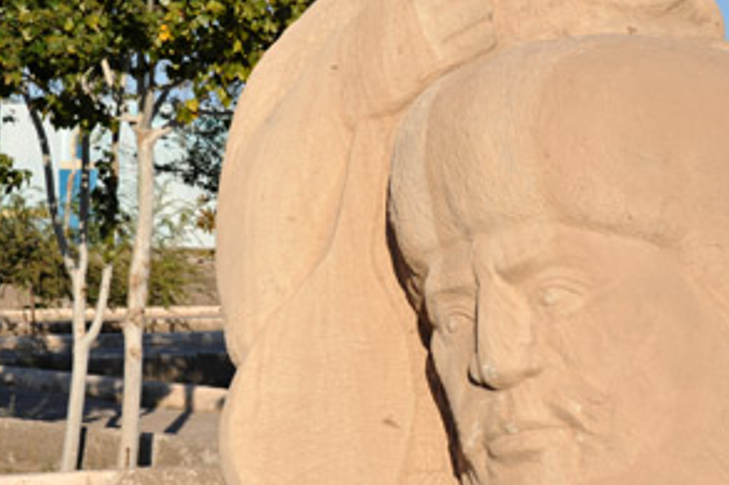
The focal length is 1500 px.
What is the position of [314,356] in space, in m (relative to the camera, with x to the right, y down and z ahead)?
(-0.13, 0.31, 4.03)

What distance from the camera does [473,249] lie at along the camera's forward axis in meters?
3.63

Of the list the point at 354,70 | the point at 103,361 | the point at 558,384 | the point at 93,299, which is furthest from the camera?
the point at 93,299

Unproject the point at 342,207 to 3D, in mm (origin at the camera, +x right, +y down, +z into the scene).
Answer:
(-60, -95, 4125)

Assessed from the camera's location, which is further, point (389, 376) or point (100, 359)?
point (100, 359)

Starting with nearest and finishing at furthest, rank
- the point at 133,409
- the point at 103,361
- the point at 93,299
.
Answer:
the point at 133,409, the point at 103,361, the point at 93,299

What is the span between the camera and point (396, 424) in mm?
4102

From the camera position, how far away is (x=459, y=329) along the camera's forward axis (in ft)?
12.1

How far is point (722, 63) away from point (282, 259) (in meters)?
1.29

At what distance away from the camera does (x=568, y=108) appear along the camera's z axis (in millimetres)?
3509

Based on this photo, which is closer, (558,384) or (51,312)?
(558,384)

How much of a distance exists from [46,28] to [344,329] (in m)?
5.15

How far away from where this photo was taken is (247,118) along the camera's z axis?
4.40 metres

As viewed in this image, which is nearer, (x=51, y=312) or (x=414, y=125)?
(x=414, y=125)

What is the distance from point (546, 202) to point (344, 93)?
32.5 inches

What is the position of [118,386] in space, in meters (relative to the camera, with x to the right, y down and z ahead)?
(-2.26, 1.33, 14.01)

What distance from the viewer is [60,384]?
1496cm

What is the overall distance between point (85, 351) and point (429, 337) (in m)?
5.96

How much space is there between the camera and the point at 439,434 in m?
4.09

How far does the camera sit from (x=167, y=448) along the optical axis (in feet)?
33.8

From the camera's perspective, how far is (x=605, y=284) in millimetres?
3468

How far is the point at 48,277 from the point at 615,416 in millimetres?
19754

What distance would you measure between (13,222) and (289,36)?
16.0 metres
